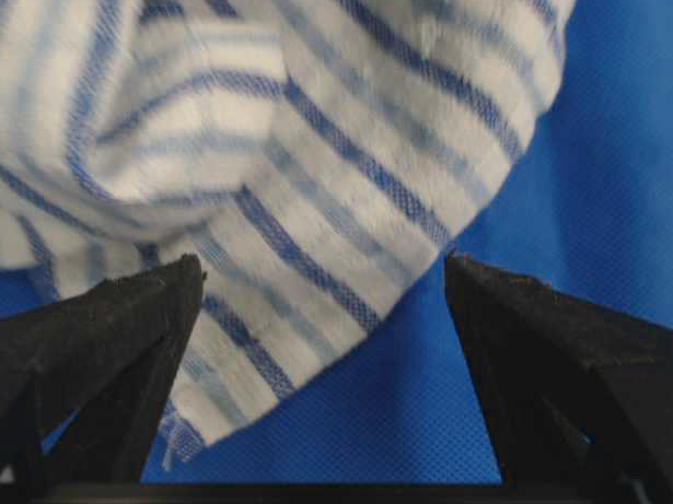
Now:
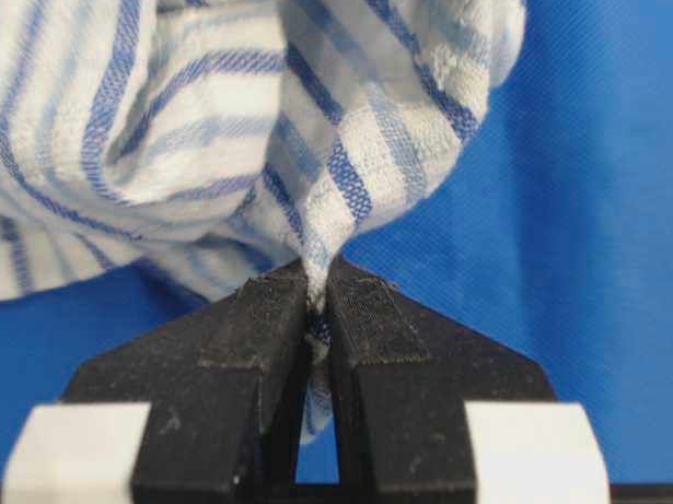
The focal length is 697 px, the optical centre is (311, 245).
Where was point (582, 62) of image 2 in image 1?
[625, 31]
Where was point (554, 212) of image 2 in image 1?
[596, 190]
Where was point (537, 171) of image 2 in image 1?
[578, 146]
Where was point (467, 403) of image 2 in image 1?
moved
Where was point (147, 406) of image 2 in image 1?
moved
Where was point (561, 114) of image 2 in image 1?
[603, 86]
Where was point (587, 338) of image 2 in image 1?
hidden
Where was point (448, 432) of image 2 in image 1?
on the gripper
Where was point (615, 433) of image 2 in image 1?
hidden
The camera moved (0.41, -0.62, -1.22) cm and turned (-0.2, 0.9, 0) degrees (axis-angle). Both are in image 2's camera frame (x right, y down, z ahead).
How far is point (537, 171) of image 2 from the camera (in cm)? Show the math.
Same point in image 1: (578, 146)
Lens distortion: small
Corrected for the turn = (578, 146) rotated by (0.2, -0.9, 0) degrees = (566, 144)
Disparity in x = 566 - 537 = 29 px
Pixels from centre = 566 - 311 = 255 px
Depth = (focal length * move right - pixels from centre * move ahead) / disparity = (697 * 0.41 - 255 * (-1.22)) / 29 = (285.77 - (-311.1)) / 29 = 596.87 / 29 = 20.6 cm
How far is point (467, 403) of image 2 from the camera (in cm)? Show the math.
Same point in image 1: it moved, so can't triangulate
Estimated depth ~ 8.5 cm
